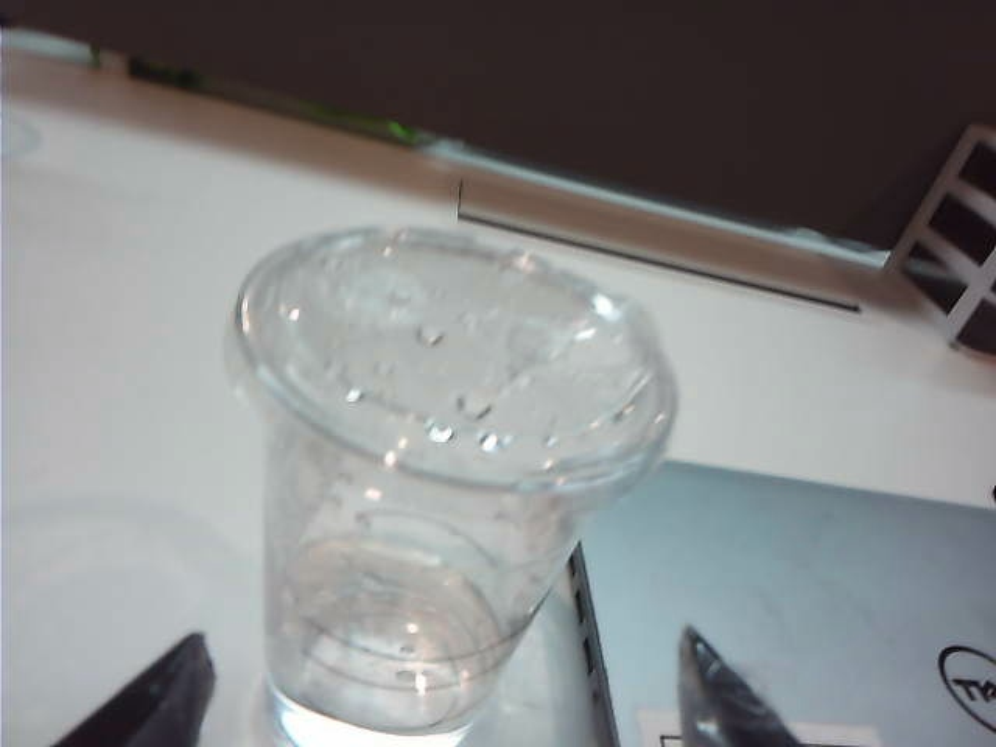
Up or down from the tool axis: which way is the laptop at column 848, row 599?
You'd move down.
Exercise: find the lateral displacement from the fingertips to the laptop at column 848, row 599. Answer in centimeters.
14.9 centimeters right, roughly.
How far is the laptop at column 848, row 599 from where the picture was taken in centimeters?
Its depth is about 29.7 centimeters.
